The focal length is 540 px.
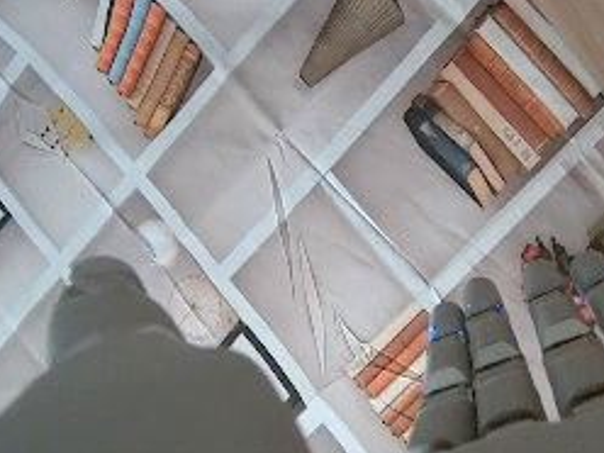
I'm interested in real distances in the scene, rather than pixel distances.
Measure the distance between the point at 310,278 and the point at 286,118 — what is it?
0.16 m

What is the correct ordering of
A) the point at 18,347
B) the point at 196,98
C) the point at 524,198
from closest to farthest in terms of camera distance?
the point at 524,198 → the point at 196,98 → the point at 18,347

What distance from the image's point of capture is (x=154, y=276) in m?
0.67

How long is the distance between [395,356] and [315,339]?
89 millimetres

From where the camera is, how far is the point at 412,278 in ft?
1.74

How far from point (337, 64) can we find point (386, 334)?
0.26m

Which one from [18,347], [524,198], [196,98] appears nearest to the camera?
[524,198]

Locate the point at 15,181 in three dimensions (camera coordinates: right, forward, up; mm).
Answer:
(-326, 763, 43)

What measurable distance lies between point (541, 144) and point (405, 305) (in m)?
0.20

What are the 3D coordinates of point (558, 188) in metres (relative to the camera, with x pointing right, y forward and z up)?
(0.243, 0.479, 0.035)

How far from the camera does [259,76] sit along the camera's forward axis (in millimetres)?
628

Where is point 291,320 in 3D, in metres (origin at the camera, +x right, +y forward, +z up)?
(-0.007, 0.587, -0.093)

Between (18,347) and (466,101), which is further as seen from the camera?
(18,347)

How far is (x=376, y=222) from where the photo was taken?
55.5cm

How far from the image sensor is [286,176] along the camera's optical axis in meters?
0.60

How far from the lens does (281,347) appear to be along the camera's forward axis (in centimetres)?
59.0

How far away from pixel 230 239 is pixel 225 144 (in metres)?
0.10

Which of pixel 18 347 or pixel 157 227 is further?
pixel 18 347

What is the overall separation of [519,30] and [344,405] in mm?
384

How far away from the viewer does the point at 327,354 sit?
22.28 inches

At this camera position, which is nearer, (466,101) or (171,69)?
(466,101)

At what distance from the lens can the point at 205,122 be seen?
0.65m

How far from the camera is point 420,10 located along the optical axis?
0.55m
